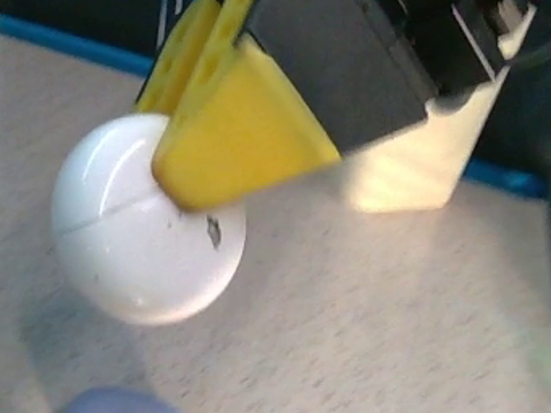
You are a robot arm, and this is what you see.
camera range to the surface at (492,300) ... 477mm
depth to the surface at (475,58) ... 165mm
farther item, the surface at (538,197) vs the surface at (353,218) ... The surface at (538,197)
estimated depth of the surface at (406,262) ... 500mm
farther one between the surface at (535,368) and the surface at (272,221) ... The surface at (272,221)
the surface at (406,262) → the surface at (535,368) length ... 125mm
